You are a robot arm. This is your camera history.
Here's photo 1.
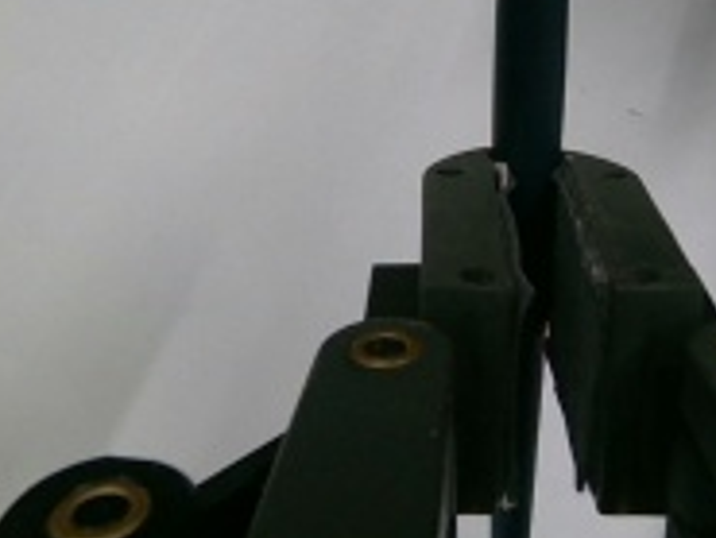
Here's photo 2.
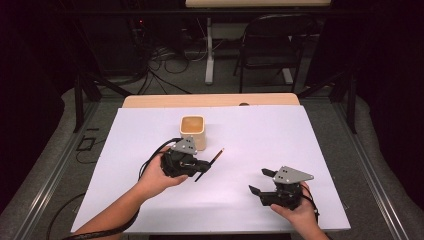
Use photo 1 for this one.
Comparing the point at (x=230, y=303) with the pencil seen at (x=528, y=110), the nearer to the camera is the pencil seen at (x=528, y=110).
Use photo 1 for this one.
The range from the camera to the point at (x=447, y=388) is 0.067 m.
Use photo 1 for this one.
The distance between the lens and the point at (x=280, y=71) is 0.275 m.
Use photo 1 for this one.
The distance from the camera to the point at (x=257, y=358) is 0.235 m.
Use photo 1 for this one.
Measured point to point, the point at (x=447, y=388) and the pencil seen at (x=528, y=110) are 0.036 m apart.
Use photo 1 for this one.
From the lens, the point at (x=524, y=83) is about 0.087 m away.
